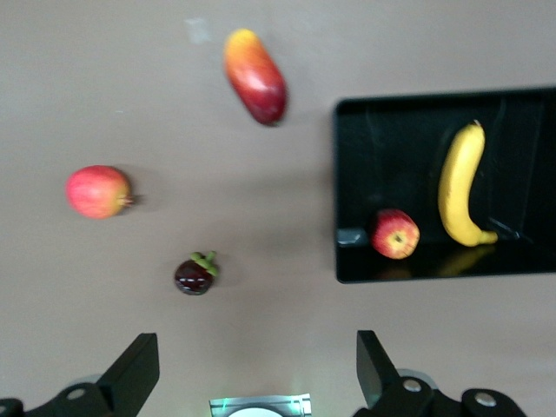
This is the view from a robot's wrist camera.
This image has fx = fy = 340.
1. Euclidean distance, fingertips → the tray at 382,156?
I'd put it at 0.403 meters.
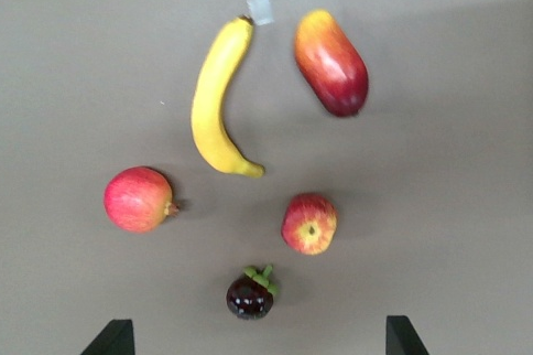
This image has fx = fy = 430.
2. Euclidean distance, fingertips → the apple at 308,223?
I'd put it at 0.335 meters.
